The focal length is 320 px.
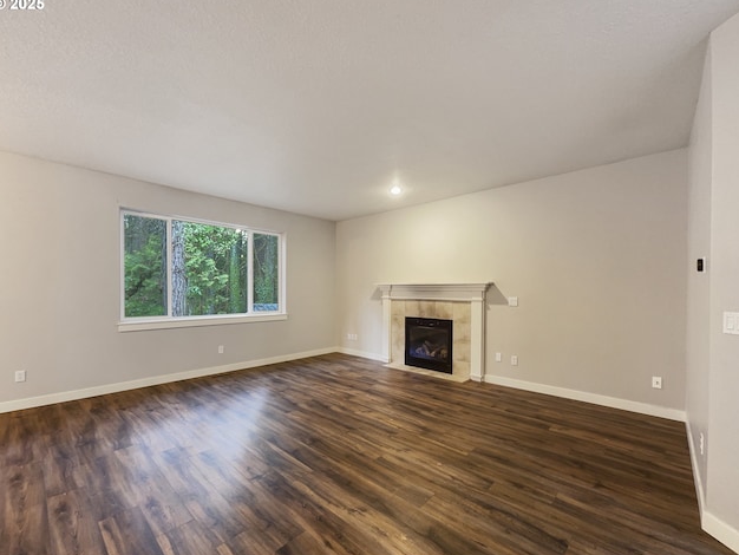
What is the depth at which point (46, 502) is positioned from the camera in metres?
1.93

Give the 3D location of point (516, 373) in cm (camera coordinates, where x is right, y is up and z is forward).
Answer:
(192, -126, 424)

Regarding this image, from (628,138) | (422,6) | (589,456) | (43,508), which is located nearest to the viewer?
(422,6)

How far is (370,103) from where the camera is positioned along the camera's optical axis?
2420mm

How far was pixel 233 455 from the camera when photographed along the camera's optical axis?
2.49 metres

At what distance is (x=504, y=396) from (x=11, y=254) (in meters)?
5.64

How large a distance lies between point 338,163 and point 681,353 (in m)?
3.97

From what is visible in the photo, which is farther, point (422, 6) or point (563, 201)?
point (563, 201)

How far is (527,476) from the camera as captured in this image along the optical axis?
2.23m

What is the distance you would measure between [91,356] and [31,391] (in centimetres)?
57

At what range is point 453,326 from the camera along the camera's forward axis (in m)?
4.82

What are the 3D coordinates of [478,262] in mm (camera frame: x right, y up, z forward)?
(1562, 212, 4643)

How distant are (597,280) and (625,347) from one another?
0.76 m

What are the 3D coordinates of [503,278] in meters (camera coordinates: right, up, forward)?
(1.82, -0.01, 4.40)

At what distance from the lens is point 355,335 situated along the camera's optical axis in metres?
6.28

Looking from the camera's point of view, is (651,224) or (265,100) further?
(651,224)

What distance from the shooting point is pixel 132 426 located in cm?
299

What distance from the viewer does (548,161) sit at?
139 inches

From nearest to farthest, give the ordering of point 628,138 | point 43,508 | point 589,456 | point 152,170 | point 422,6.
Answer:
point 422,6
point 43,508
point 589,456
point 628,138
point 152,170

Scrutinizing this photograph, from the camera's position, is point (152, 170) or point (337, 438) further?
point (152, 170)

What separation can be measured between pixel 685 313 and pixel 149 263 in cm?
622

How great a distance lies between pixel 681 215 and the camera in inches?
126

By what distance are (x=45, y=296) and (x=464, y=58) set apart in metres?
4.67
